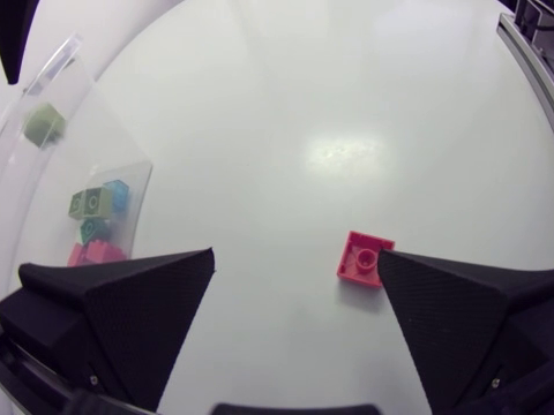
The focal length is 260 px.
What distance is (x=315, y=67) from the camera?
278 mm

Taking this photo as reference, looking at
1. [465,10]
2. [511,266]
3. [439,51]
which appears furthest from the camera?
[465,10]

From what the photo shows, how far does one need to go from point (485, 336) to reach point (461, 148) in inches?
8.22

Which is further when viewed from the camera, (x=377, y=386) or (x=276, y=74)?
(x=276, y=74)

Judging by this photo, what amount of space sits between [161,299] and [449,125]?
0.855ft

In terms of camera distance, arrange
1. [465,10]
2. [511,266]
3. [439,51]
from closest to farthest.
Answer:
[511,266], [439,51], [465,10]

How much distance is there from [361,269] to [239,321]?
0.329 ft

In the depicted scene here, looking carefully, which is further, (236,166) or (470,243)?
(236,166)

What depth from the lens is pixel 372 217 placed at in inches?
7.55

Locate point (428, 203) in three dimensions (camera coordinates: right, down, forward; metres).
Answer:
(0.119, -0.001, 0.182)

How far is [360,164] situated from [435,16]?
1.069ft

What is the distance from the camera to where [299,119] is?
250mm

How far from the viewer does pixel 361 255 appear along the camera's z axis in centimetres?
16.4

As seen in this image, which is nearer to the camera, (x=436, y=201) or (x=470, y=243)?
(x=470, y=243)

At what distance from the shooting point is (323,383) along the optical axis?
15.3 centimetres

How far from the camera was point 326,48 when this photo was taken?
29.0 cm

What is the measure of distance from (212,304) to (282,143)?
15.8cm

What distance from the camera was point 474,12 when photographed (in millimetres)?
263

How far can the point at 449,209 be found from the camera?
0.175 metres

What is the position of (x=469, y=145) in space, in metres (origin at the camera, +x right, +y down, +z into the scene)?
(0.175, -0.054, 0.188)

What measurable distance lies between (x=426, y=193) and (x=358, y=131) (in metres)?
0.085

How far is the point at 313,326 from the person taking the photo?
0.566ft

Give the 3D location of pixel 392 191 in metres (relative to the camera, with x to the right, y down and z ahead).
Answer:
(0.093, -0.012, 0.195)
